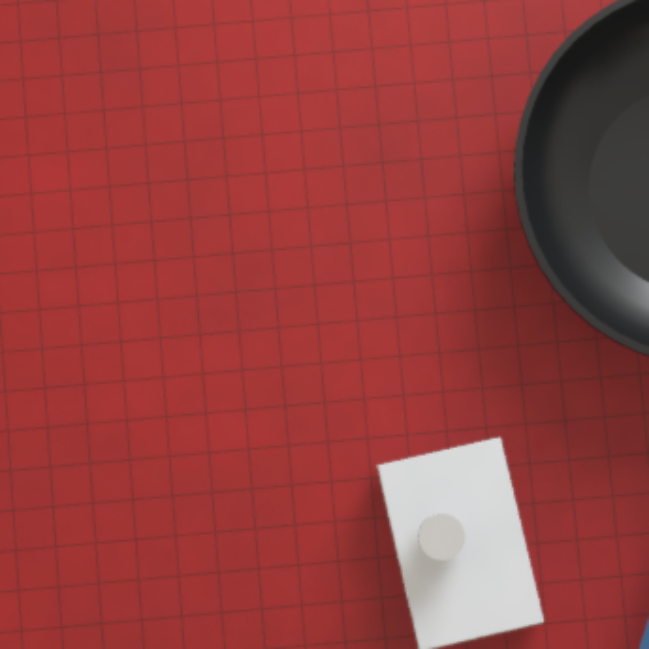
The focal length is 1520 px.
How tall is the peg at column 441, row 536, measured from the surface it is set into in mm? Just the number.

19

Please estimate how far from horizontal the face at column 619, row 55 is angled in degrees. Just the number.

38

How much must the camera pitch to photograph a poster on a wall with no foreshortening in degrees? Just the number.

82

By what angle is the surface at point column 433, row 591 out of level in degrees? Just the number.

0

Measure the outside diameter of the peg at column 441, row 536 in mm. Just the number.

17

